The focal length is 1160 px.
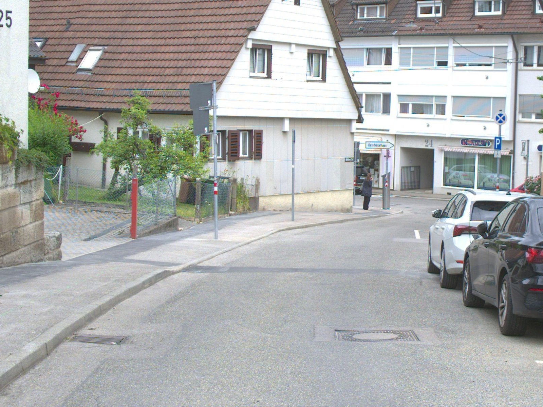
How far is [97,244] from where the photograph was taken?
24.0 meters

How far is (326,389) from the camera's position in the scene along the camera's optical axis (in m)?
8.64

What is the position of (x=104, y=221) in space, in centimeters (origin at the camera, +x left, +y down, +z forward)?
(405, 45, 2827)

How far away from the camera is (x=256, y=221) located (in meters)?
34.9

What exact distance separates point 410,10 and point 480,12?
5372mm

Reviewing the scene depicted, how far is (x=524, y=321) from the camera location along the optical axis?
37.4 ft

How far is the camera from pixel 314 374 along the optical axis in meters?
9.26

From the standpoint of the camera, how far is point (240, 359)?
9937 millimetres

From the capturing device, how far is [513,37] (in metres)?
62.7

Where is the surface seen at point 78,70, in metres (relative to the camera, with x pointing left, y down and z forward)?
(7.40, -5.07, 44.62)

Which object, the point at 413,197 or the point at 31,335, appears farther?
the point at 413,197

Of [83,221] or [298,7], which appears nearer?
[83,221]

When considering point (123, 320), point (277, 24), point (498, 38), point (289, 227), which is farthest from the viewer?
point (498, 38)

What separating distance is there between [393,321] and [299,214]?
91.7 feet

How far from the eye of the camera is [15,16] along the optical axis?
17.2 metres

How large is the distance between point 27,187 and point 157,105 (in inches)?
763

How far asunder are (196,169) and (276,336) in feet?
80.0

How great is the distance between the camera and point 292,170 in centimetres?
4309

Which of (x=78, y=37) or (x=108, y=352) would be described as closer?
(x=108, y=352)

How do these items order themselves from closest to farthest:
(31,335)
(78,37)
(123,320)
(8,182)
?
(31,335) → (123,320) → (8,182) → (78,37)

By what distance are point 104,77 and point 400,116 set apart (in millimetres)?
28798

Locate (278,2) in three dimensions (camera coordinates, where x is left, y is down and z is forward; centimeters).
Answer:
(-25, -703, 4093)

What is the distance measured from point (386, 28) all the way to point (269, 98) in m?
29.0
